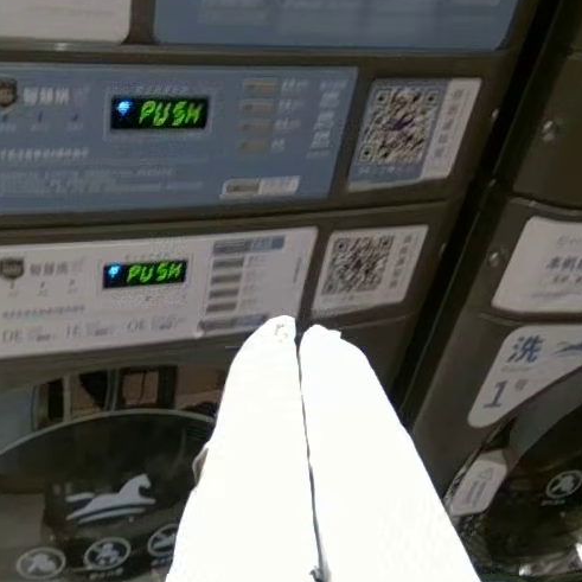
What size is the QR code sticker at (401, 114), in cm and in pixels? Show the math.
True span ~ 6.2 cm
Opposite edges: (388, 164), (410, 85)
Span in pixels = sqrt((410 - 388)**2 + (164 - 85)**2) = 82 px
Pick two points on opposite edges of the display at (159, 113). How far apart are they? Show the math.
True span ~ 6.8 cm
Opposite edges: (110, 113), (208, 113)
Span in pixels = 208 - 110 = 98 px
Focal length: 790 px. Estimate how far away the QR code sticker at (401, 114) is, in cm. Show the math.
Depth = focal length * true span / span in pixels = 790 * 6.2 / 82 = 59.7 cm
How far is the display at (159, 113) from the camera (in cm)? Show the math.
Depth = focal length * true span / span in pixels = 790 * 6.8 / 98 = 54.8 cm
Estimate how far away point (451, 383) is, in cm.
88.7
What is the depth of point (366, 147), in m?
0.63
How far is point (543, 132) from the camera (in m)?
0.69
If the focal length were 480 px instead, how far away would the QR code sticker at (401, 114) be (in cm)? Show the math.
Depth = focal length * true span / span in pixels = 480 * 6.2 / 82 = 36.3 cm
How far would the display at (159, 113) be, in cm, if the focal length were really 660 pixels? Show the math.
Depth = focal length * true span / span in pixels = 660 * 6.8 / 98 = 45.8 cm
